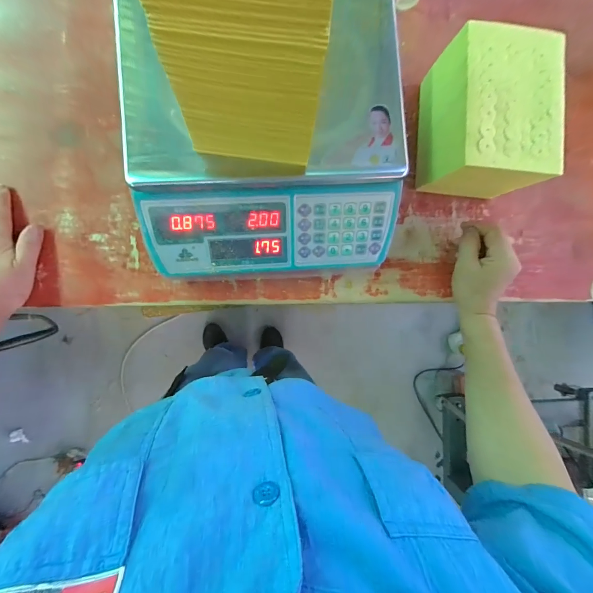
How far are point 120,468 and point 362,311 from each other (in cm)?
121.8

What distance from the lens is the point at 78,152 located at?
0.39m

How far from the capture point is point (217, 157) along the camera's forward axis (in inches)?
12.21

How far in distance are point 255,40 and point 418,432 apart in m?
1.44

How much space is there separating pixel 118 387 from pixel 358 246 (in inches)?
46.18

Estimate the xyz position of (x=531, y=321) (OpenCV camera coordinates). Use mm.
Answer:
(1095, 118, 1377)

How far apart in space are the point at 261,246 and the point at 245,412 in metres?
0.20

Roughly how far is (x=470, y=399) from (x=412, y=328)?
3.098ft

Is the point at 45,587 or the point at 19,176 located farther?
the point at 19,176

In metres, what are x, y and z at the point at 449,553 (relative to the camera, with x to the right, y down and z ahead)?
(0.094, 0.158, 0.182)

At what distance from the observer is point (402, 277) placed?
1.382 ft

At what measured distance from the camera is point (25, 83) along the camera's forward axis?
1.261 feet

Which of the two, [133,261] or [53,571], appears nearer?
[53,571]

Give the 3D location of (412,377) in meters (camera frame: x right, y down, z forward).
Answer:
(0.509, 0.355, 1.302)

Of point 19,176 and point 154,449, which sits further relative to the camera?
point 19,176

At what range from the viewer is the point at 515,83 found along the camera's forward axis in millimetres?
323

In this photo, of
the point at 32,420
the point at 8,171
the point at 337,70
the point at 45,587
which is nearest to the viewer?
the point at 45,587

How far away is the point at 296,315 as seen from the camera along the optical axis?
1282mm

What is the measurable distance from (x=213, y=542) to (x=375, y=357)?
1.26m

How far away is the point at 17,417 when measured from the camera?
1086 mm

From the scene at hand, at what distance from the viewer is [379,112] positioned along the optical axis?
0.32m

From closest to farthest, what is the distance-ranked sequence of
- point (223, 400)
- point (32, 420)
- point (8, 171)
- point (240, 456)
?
point (240, 456), point (223, 400), point (8, 171), point (32, 420)

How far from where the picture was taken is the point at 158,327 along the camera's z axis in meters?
1.16
